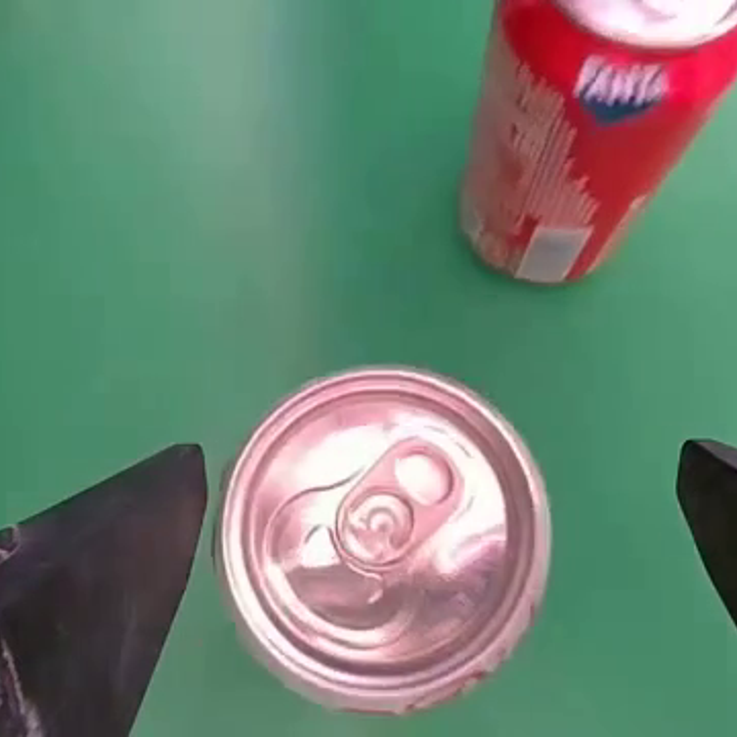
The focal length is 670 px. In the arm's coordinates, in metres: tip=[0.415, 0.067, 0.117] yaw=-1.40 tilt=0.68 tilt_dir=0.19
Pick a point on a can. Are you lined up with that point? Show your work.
Can: pixel (383, 535)
Spot straight below the gripper: (455, 494)
Error right in the picture ≈ -0.012 m
Error up in the picture ≈ -0.007 m
Picture right, in the arm's axes = (cos(yaw), sin(yaw)) = (cos(-1.40), sin(-1.40)) = (0.170, -0.985)
Picture up, in the arm's axes = (-sin(yaw), cos(yaw)) = (0.985, 0.170)
Move = error right · picture right + error up · picture up = -0.012 · (0.170, -0.985) + (-0.007) · (0.985, 0.170) = (-0.009, 0.011) m
Target = tip + move = (0.415, 0.067) + (-0.009, 0.011) = (0.406, 0.078) m
Distance to move = √((-0.009)² + 0.011²) = 0.014 m
Lined up (within 0.02 m)? 0.014 < 0.02, so yes
